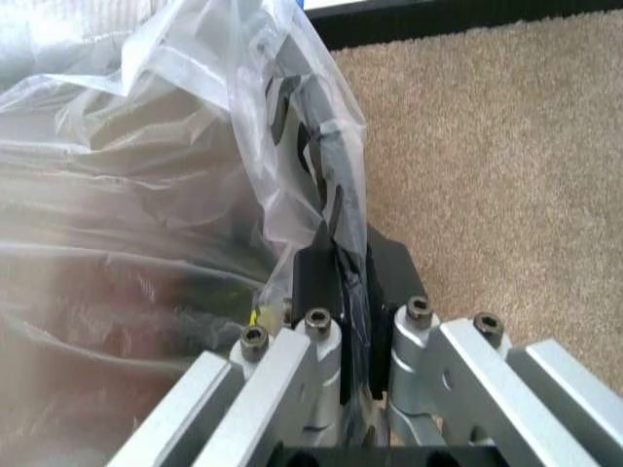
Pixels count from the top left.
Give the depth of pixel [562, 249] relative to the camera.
In this image, the depth of pixel [562, 249] is roughly 33.1 centimetres.
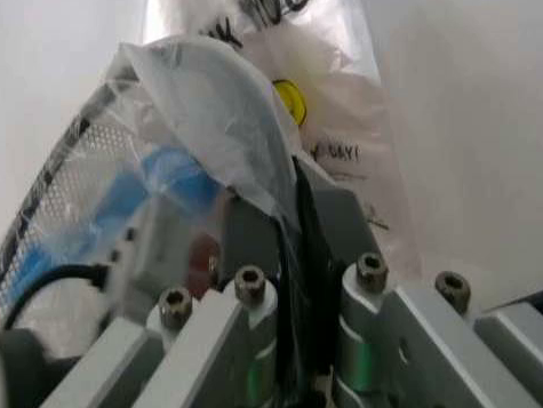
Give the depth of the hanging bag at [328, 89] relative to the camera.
In this image, the depth of the hanging bag at [328, 89] is roughly 36.6 centimetres.
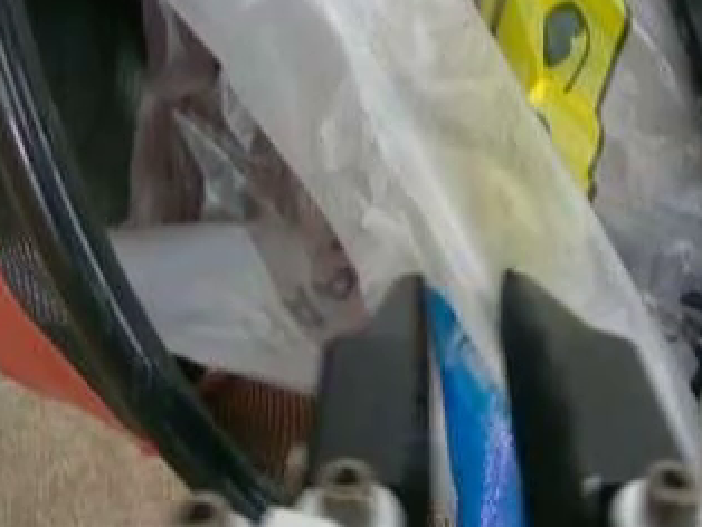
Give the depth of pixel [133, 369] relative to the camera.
In this image, the depth of pixel [133, 369] is roughly 11.9 centimetres.
